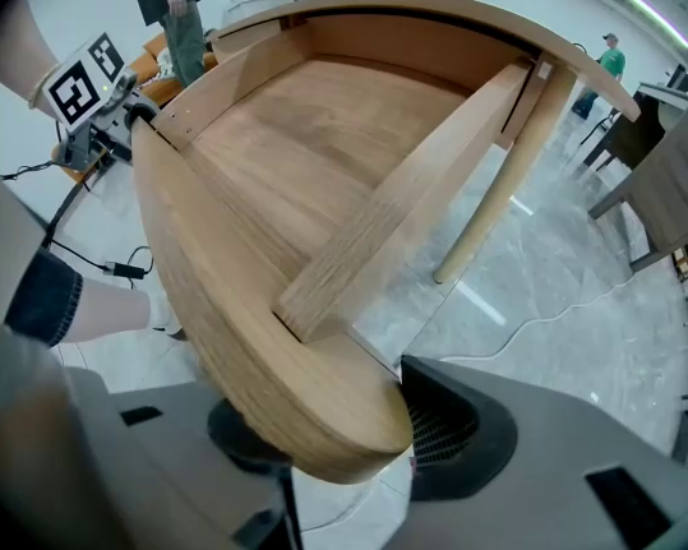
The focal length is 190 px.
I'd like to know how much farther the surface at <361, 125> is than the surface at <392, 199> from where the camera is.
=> 6.3cm
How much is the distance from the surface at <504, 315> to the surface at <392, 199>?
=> 49.4cm
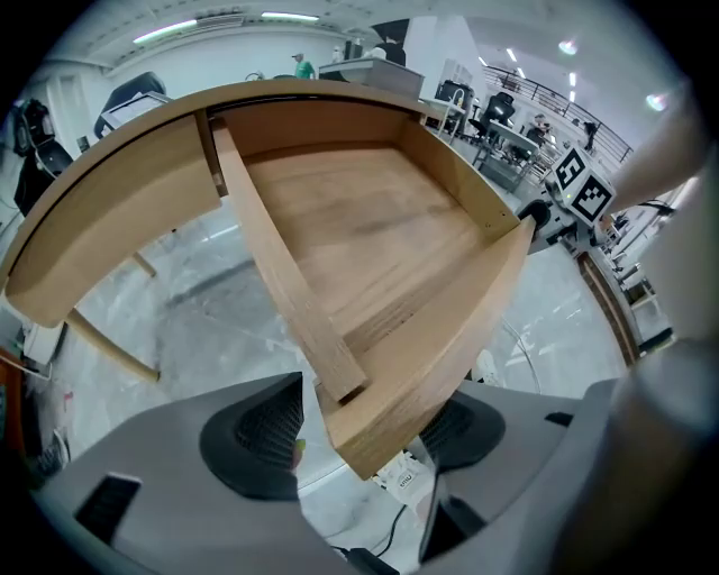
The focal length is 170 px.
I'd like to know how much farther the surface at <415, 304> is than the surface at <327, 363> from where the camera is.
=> 8.9cm
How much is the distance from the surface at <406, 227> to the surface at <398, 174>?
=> 12.1cm
